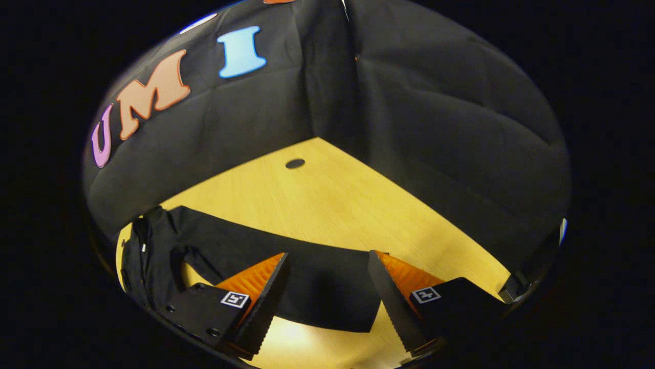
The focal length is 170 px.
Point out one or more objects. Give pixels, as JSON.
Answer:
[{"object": "wooden table", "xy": [327, 205]}, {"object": "black garment", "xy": [220, 246]}]

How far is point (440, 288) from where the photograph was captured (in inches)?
2.48

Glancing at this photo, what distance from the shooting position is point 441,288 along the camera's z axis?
0.063 m

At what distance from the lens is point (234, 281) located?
0.289 ft

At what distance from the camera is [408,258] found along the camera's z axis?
0.191 metres
